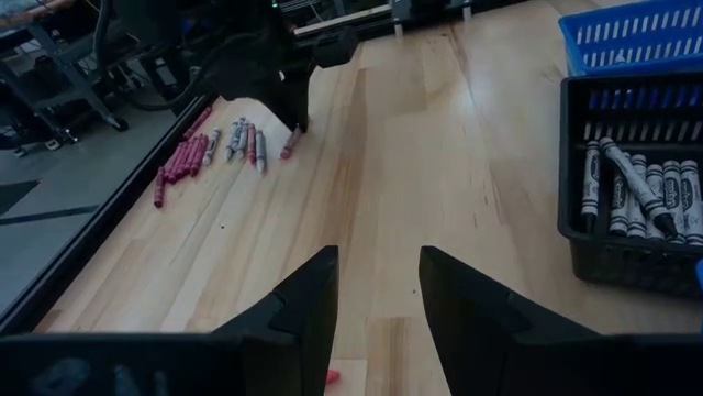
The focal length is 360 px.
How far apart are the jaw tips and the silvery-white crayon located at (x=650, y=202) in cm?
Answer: 19.1 centimeters, roughly.
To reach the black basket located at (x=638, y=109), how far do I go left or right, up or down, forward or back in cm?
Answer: 19.1 centimeters right, 3.1 centimeters up and 16.0 centimeters forward, gripper frame.
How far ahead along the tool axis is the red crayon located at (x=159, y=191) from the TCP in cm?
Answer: 28.4 centimeters from the fingertips.
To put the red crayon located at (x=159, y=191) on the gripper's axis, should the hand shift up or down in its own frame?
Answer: In the gripper frame, pointing straight at the red crayon located at (x=159, y=191) requires the gripper to move down.
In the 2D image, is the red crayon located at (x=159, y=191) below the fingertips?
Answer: No.
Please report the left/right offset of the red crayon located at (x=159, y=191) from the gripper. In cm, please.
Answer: 23.1 centimeters left, roughly.
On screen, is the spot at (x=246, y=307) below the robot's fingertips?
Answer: Yes.
